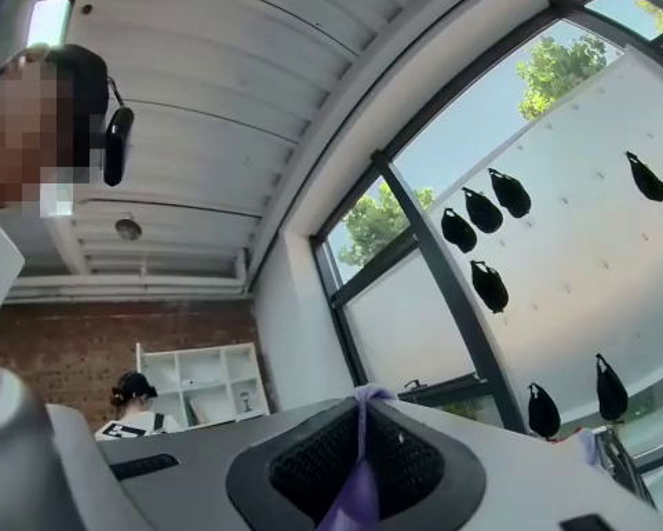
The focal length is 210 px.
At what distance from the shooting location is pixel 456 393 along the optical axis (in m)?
0.77

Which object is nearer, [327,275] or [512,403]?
[512,403]

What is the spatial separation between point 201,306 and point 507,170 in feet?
9.26

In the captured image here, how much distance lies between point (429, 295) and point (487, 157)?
0.77m

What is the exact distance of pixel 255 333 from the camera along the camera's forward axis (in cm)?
231.2

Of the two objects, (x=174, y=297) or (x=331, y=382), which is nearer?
(x=331, y=382)

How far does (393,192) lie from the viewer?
1178 millimetres

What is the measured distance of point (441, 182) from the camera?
1.02 metres

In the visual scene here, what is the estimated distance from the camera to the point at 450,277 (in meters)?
0.86

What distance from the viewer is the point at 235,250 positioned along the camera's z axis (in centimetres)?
226.7

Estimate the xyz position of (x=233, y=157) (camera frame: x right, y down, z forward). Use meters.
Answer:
(-0.718, -0.787, 1.435)

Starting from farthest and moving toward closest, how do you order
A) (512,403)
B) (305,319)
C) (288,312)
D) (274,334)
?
(274,334) → (288,312) → (305,319) → (512,403)

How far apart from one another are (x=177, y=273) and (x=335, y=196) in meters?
1.96

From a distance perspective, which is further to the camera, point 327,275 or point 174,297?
point 174,297

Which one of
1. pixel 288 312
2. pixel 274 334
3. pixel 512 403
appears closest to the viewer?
pixel 512 403

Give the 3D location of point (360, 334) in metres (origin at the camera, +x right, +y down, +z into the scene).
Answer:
(0.195, 0.476, 1.373)

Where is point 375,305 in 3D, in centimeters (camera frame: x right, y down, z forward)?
(28.1, 25.4, 128.8)

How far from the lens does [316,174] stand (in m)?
1.42

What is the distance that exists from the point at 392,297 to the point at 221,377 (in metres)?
1.67

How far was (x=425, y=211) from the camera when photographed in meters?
1.06

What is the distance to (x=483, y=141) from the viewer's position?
2.734ft

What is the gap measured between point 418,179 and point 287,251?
3.588ft

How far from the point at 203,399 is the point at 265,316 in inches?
37.68
